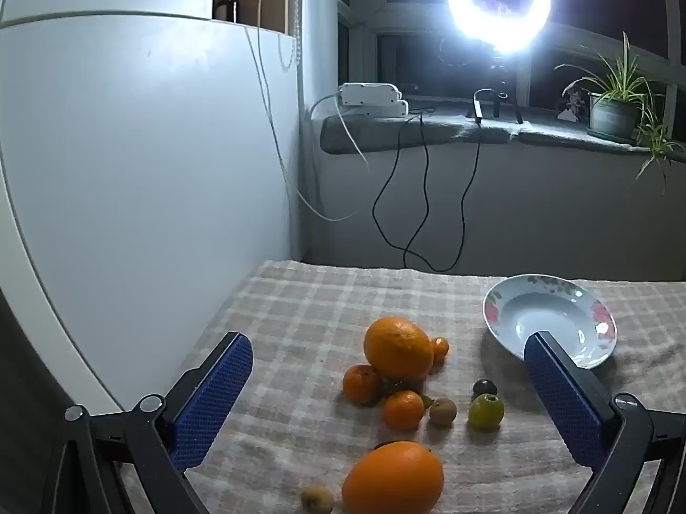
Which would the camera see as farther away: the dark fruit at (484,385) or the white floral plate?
The white floral plate.
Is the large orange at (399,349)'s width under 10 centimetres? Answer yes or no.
Yes.
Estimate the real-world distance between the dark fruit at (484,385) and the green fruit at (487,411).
Roughly 4 centimetres.
